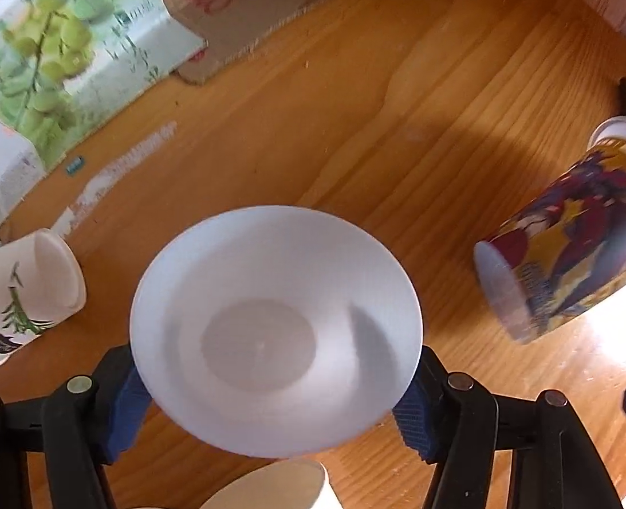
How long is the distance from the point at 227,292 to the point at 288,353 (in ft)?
0.06

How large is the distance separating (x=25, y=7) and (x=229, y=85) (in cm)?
15.3

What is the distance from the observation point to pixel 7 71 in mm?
142

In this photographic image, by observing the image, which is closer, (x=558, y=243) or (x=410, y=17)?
(x=558, y=243)

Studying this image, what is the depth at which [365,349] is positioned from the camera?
7.9cm

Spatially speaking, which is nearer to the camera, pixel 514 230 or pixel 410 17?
pixel 514 230

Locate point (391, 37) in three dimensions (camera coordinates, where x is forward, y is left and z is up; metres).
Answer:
(0.207, -0.060, 0.148)

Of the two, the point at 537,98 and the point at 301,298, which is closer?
the point at 301,298

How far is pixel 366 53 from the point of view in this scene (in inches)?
8.09

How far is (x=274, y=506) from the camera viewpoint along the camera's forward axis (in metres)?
0.12

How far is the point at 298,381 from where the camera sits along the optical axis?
0.244 feet

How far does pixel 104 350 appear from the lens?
17.8 cm

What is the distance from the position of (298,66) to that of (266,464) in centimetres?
24.0

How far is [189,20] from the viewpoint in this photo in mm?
213

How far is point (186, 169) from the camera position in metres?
0.20

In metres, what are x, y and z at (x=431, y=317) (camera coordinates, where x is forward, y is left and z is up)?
(0.176, -0.062, -0.033)

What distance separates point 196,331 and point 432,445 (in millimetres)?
61

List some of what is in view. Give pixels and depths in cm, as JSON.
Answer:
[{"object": "wooden table", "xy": [380, 114], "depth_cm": 19.7}, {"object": "plain white cup", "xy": [277, 332], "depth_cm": 7.6}]
